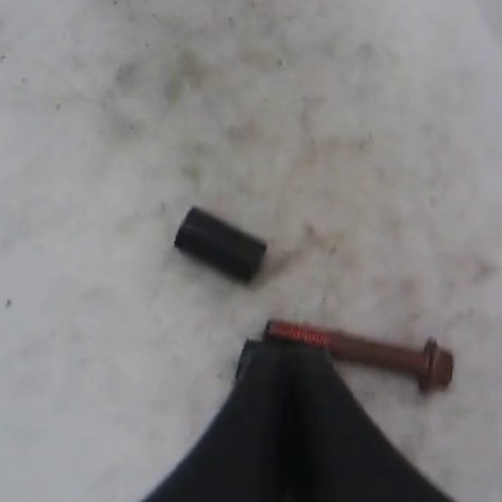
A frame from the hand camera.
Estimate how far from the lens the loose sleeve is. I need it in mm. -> Looks like 253 mm.
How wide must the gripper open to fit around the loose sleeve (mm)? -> About 17 mm, judging by the image.
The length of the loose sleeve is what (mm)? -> Estimated 35 mm.
